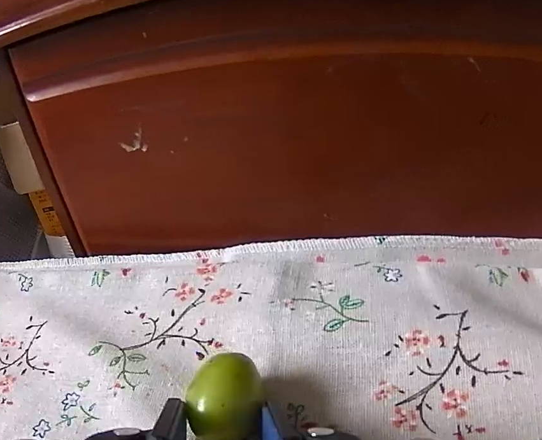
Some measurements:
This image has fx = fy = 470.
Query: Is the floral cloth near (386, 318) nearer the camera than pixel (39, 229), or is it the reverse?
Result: The floral cloth near (386, 318).
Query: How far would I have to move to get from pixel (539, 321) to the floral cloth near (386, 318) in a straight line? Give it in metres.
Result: About 0.069 metres.
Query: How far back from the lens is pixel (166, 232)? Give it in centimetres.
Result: About 25.2 centimetres.
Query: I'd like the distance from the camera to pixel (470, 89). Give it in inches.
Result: About 7.1 inches.
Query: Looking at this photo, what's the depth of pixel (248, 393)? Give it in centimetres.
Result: About 13.5 centimetres.
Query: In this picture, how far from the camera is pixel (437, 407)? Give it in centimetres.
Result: About 15.5 centimetres.
